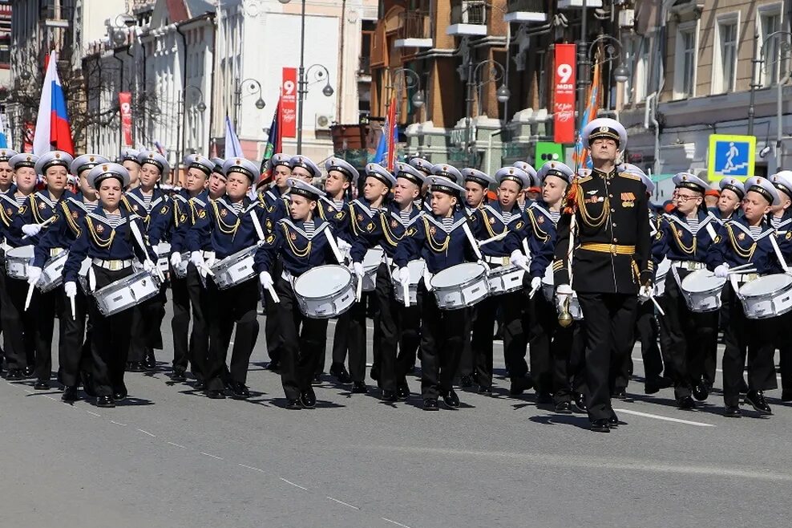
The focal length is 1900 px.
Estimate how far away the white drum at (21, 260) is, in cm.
1584.4
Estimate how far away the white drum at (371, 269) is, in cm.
1612.5
